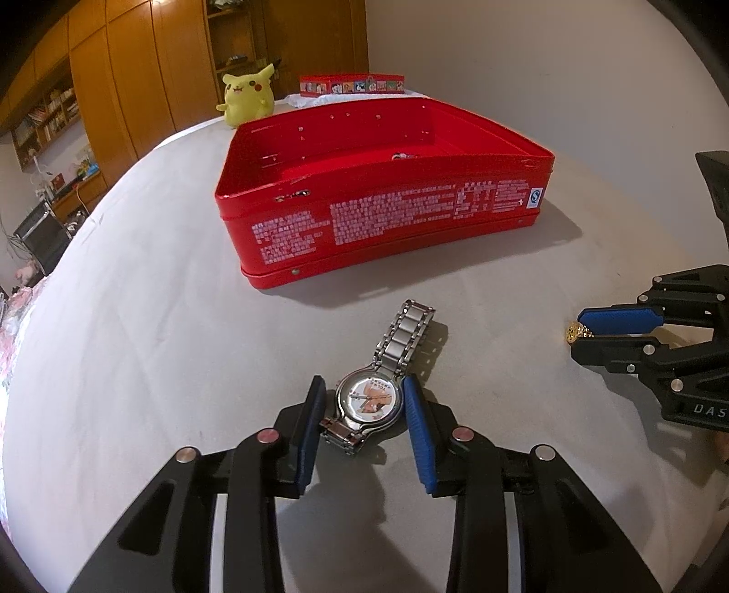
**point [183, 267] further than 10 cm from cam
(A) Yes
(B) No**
A

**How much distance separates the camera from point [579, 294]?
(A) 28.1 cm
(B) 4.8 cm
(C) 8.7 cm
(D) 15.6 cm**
D

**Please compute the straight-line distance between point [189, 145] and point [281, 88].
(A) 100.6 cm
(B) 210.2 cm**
B

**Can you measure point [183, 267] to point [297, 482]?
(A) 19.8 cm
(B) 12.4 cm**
A

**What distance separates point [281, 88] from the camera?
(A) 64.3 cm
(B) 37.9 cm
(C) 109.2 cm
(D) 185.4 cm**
D

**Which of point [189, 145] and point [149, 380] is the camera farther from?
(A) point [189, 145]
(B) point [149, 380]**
A

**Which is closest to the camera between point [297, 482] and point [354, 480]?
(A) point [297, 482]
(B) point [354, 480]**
A

